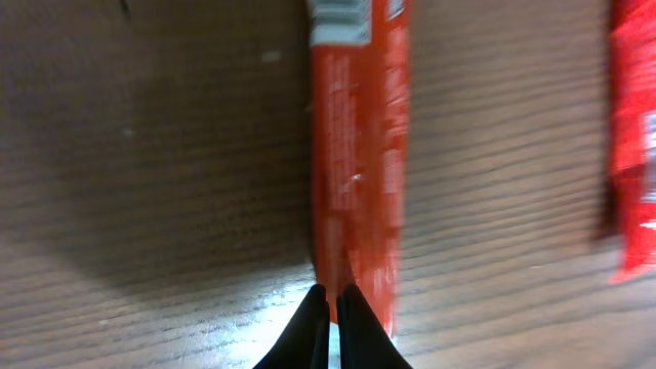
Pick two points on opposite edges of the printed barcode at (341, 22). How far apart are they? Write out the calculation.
Physical span ≈ 1.6 cm
Endpoints: (314, 22), (370, 22)
Apparent span = 370 - 314 = 56 px
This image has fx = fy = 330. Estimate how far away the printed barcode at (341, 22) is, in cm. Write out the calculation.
Depth = focal length * physical span / apparent span = 330 * 1.6 / 56 = 9.4 cm
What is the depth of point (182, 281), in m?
0.102
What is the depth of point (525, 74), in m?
0.109
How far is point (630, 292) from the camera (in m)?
0.138
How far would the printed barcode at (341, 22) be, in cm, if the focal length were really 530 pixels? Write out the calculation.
Depth = focal length * physical span / apparent span = 530 * 1.6 / 56 = 15.1 cm
